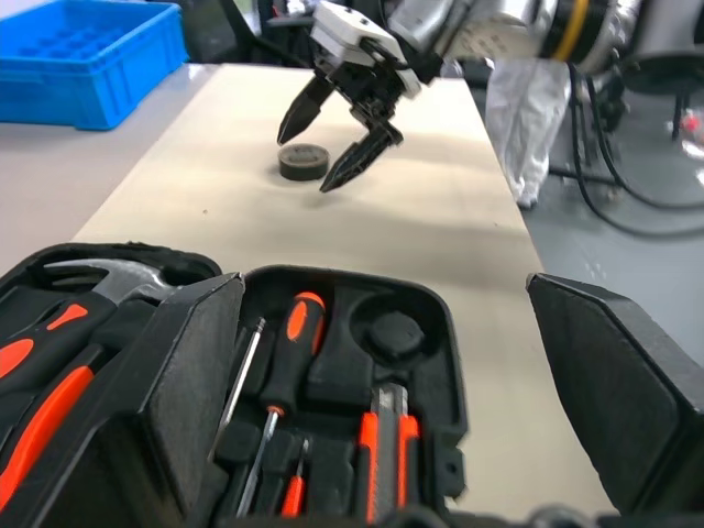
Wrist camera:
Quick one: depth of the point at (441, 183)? The point at (441, 183) sits about 44.8 cm away.
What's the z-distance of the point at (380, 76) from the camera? 34.4 cm.
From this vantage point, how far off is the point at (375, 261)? Approximately 34.8 cm.
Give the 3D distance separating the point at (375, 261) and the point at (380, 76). It's about 14.8 cm.
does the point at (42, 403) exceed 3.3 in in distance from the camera Yes
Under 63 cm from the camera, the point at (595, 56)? Yes
